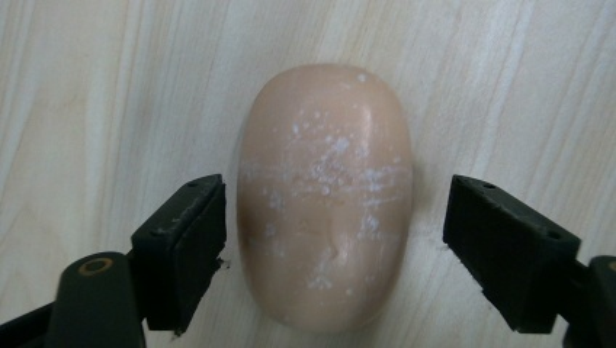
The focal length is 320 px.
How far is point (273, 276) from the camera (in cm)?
10.0
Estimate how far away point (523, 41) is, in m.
0.112
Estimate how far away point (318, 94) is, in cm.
9.4
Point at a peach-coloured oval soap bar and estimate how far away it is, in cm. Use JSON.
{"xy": [324, 192], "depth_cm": 9.5}
